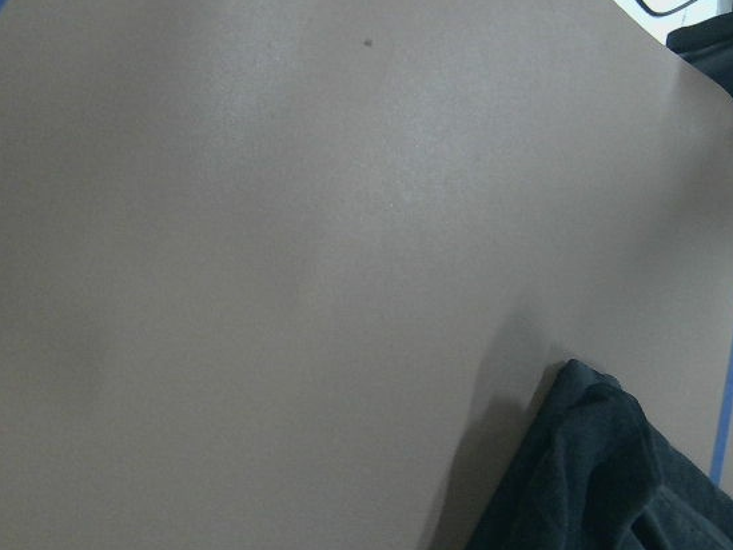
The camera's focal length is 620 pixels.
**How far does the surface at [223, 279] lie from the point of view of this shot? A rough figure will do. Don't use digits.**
Twenty-three centimetres

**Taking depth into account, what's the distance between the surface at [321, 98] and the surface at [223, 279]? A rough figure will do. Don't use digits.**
Eight centimetres

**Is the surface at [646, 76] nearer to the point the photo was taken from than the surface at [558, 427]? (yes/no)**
No

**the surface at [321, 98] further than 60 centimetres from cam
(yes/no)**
No

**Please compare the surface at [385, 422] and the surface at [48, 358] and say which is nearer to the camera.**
The surface at [48, 358]

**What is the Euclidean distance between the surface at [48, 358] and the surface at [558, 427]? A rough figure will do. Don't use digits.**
Nineteen centimetres

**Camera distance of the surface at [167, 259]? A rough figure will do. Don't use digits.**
Twenty-two centimetres

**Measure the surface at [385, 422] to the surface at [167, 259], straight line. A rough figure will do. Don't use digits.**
Eleven centimetres

